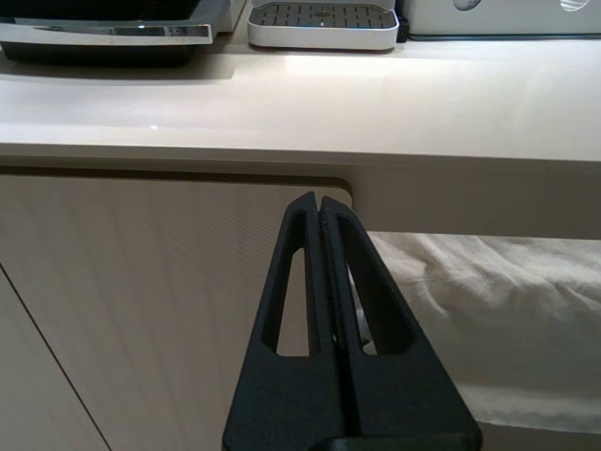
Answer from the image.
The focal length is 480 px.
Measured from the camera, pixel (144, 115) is 48.1 cm away.
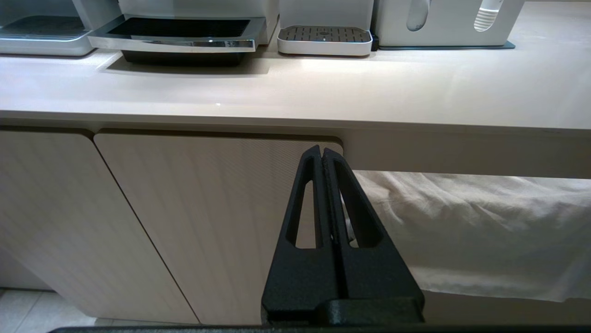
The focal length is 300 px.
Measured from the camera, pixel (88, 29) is 61.7 cm away.
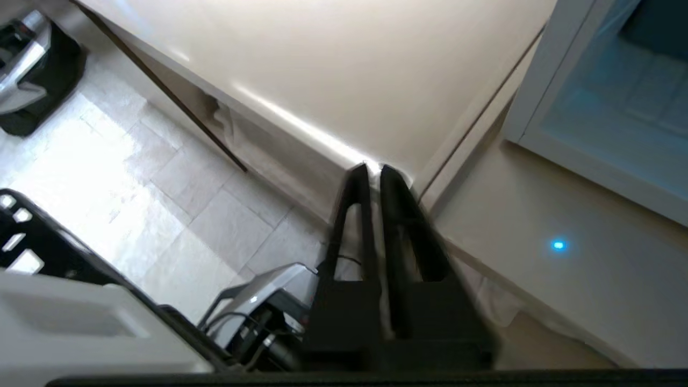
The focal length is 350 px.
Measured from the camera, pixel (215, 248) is 144.1 cm away.
